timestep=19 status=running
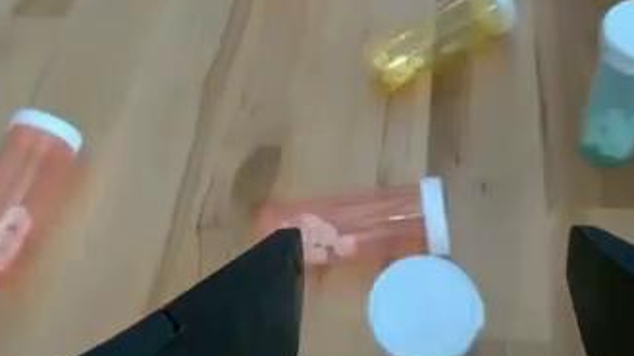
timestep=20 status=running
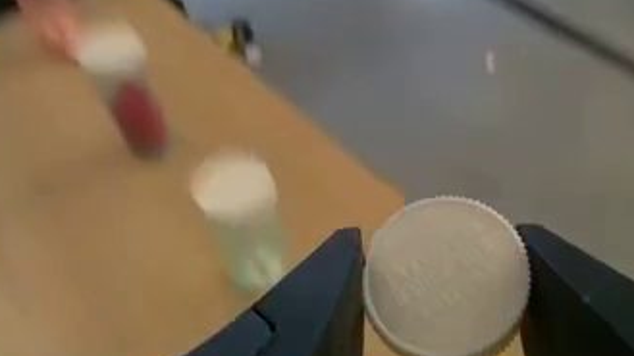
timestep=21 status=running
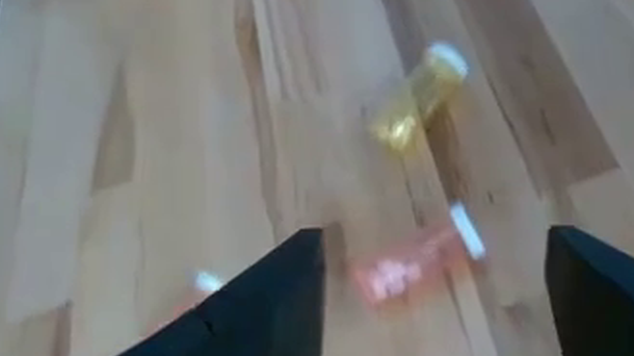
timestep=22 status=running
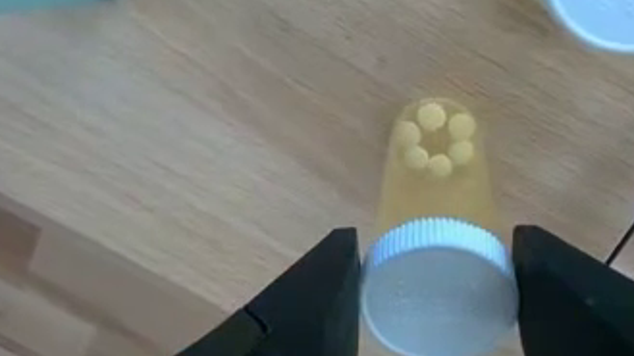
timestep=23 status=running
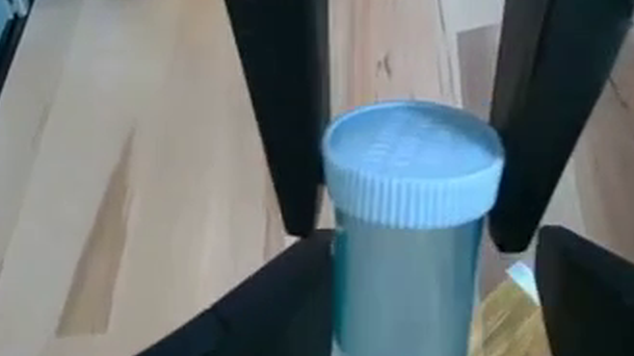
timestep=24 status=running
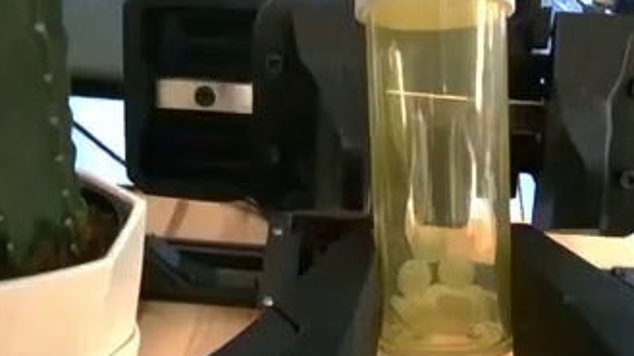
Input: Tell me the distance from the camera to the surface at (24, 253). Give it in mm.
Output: 451
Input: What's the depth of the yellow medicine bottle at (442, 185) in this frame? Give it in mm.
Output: 96
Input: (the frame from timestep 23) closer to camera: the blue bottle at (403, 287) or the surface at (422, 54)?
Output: blue bottle at (403, 287)
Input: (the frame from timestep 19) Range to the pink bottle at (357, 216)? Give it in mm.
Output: 218
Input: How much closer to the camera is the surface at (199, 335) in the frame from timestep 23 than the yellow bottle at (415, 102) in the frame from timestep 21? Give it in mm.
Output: 286
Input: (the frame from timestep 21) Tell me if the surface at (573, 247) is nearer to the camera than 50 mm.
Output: no
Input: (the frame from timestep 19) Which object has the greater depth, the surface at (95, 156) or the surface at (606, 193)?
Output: surface at (95, 156)
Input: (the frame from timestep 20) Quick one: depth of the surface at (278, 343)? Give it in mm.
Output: 68
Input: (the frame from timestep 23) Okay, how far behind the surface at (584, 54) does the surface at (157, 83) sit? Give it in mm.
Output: 297
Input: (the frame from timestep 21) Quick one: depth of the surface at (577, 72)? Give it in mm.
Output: 331
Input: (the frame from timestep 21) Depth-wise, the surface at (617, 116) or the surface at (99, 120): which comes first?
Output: surface at (617, 116)
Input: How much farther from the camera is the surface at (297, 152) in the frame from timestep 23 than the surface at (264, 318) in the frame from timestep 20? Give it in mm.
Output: 23
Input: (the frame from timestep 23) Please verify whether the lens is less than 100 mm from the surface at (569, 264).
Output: yes
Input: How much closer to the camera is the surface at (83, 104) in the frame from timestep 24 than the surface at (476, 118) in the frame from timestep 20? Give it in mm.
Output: 729
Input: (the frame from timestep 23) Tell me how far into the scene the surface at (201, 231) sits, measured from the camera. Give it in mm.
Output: 316
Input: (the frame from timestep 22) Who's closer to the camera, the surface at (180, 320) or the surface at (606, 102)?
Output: surface at (606, 102)
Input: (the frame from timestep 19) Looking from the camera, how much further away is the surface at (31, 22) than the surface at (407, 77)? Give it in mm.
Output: 64
